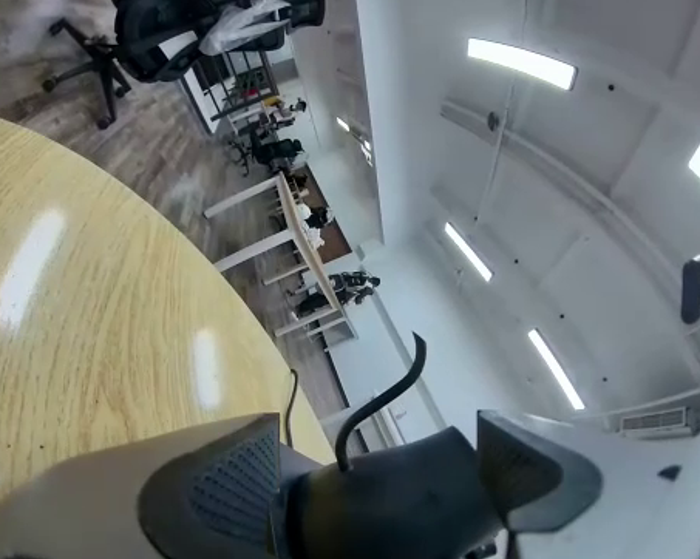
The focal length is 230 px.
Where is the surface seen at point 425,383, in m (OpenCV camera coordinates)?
(1.384, 1.949, 3.931)

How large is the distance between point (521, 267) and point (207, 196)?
4639mm

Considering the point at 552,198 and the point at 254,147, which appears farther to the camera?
the point at 254,147

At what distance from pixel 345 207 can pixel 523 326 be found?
4.963 m

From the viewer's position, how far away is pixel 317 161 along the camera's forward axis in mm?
5684

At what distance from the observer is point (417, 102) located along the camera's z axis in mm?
3371

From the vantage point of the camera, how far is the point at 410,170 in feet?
14.464

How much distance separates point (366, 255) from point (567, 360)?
15.026 ft

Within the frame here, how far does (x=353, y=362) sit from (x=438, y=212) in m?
3.907

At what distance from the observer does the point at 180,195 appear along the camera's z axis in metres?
1.842

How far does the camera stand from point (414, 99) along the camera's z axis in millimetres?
3308

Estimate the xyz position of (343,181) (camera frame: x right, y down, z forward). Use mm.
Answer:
(-191, -2533, 5845)

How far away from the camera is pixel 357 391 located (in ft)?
13.613

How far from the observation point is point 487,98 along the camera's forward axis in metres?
2.461

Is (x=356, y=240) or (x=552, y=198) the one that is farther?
(x=356, y=240)

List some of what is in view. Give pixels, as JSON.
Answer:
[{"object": "kettle", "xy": [394, 510]}]

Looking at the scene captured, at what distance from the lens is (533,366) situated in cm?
351.6
